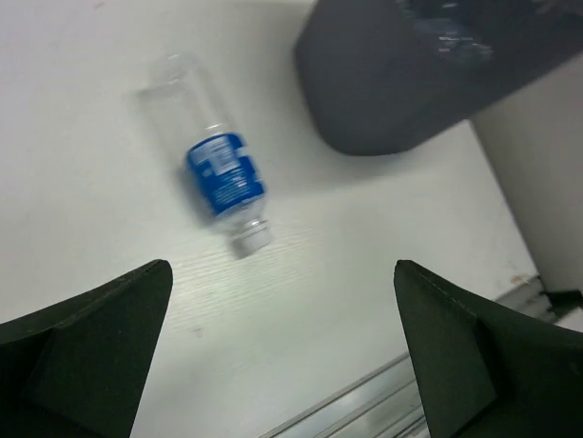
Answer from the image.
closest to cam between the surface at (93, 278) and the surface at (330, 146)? surface at (93, 278)
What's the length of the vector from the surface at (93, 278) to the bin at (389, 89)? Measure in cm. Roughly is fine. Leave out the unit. 33
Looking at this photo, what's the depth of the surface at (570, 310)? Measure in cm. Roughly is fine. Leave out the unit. 59
